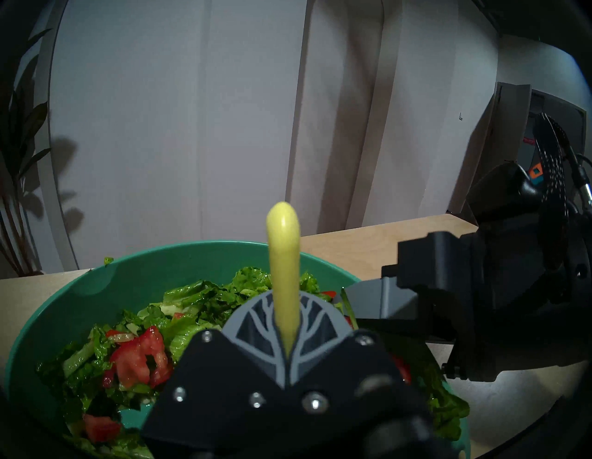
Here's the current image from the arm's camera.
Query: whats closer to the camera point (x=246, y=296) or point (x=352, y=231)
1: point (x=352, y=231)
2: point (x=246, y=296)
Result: 2: point (x=246, y=296)
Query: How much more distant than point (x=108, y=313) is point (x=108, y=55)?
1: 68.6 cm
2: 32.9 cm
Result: 1: 68.6 cm
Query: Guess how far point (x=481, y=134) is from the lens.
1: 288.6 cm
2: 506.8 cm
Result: 1: 288.6 cm
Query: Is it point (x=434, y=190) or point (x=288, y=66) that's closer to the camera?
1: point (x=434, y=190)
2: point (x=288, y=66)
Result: 2: point (x=288, y=66)
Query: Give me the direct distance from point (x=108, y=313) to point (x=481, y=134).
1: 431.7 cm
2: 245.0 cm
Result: 1: 431.7 cm
